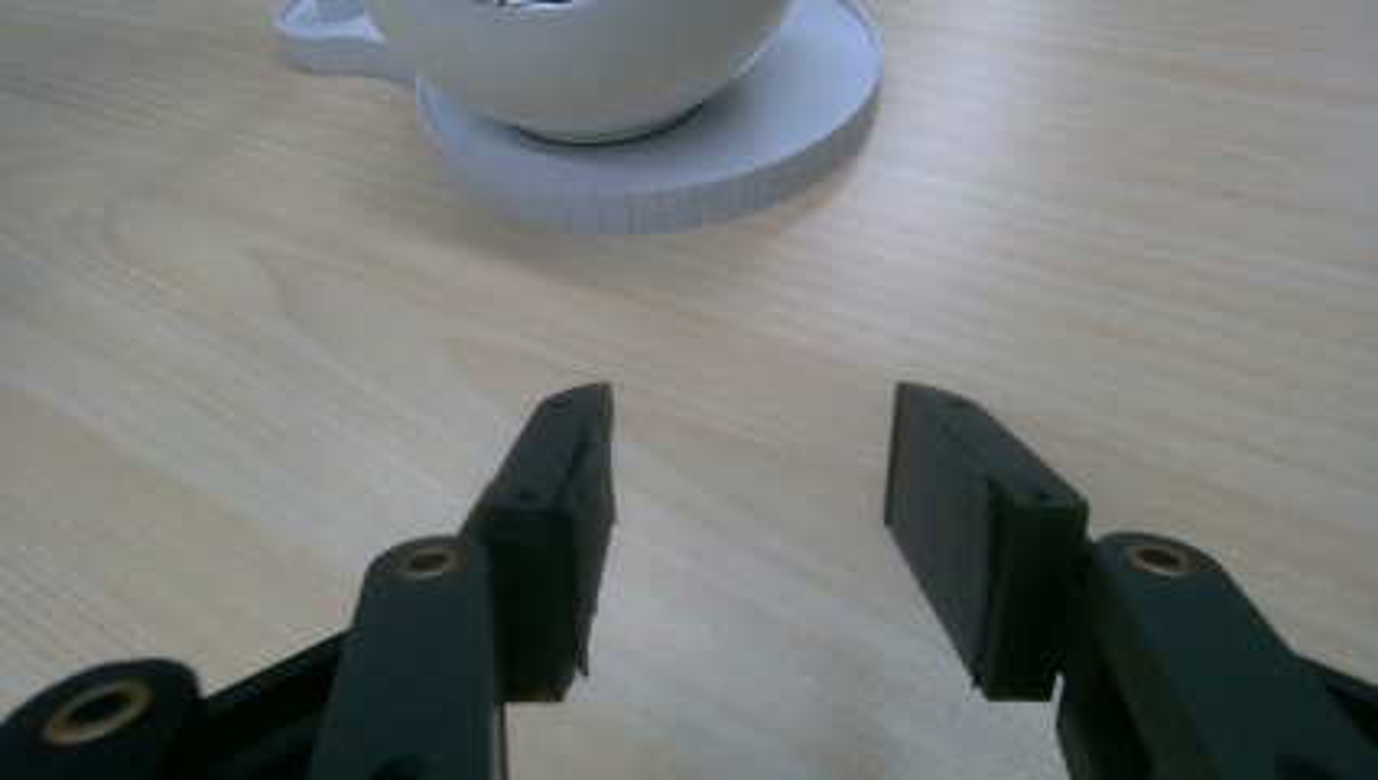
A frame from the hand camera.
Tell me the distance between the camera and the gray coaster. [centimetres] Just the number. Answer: 23.2
